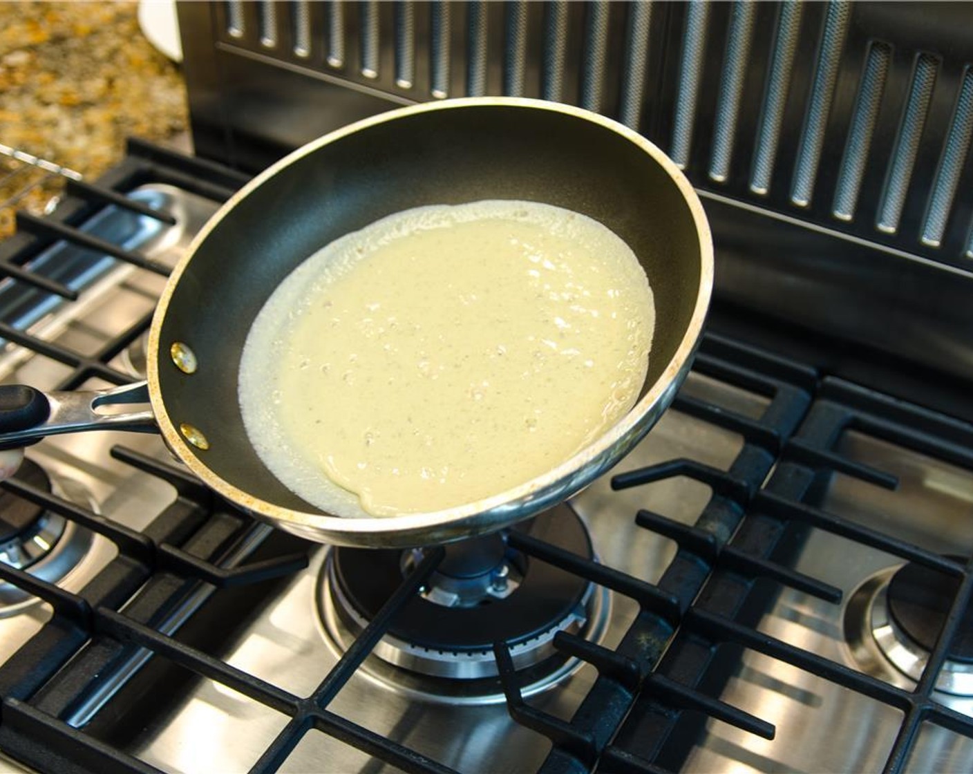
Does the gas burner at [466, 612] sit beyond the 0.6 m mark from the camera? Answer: yes
